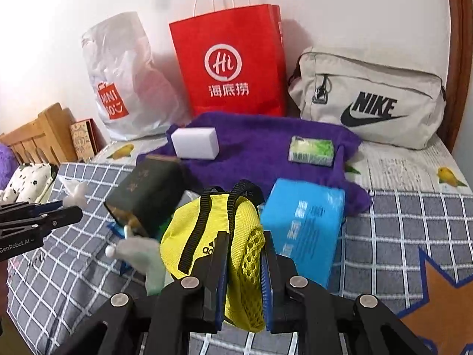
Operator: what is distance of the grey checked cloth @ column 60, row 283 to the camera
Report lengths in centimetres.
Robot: 24.6 centimetres
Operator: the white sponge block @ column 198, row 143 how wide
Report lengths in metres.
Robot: 0.057 metres
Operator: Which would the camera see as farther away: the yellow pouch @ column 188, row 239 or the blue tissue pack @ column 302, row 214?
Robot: the blue tissue pack
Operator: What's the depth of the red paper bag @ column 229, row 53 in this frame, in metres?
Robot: 0.427 metres
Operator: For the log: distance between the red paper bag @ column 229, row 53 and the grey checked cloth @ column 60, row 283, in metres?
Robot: 0.532 metres
